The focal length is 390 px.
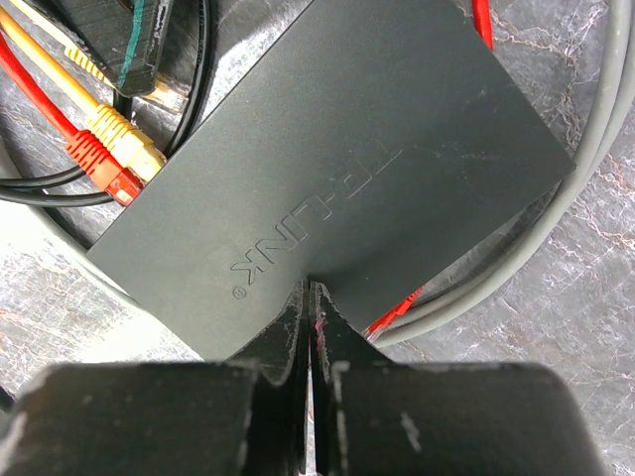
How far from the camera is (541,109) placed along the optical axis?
0.503 ft

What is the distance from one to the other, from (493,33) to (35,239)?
0.733 feet

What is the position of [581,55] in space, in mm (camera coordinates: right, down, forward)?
(101, -70, 146)

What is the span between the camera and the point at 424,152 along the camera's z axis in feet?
0.43

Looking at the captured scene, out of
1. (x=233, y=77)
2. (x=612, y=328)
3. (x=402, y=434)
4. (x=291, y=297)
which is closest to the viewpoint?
(x=402, y=434)

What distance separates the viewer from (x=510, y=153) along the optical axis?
0.13 metres

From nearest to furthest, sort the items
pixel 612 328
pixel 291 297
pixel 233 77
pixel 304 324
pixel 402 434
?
pixel 402 434 < pixel 304 324 < pixel 291 297 < pixel 233 77 < pixel 612 328

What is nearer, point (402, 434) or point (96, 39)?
point (402, 434)

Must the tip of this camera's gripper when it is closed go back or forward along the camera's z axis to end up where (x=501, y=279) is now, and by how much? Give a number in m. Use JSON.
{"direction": "forward", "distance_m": 0.020}

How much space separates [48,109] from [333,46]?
0.11 metres

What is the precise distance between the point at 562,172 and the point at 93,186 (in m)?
0.19

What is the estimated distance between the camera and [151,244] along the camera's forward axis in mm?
151

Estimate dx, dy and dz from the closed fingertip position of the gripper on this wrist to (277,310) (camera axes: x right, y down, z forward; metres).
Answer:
(-0.014, 0.008, 0.007)

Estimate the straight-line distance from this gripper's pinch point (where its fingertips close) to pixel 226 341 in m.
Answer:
0.04

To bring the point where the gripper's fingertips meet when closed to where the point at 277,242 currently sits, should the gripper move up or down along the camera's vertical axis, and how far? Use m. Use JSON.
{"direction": "up", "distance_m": 0.019}

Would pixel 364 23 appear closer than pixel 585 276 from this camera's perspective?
Yes

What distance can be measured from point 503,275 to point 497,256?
1.1 cm

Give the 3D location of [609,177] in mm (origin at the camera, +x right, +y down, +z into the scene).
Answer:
(123, -26, 161)

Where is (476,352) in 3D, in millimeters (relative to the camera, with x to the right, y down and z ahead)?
(81, 57, 194)

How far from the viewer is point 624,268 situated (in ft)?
0.57

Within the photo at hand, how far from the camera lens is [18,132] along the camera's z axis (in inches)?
6.68

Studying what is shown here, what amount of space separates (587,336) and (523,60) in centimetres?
13.3

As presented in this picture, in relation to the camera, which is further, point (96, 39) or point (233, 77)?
point (233, 77)

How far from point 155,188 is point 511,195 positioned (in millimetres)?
129

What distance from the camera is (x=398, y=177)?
13.6 centimetres

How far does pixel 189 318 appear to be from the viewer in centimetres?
16.1

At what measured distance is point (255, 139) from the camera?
13.5cm
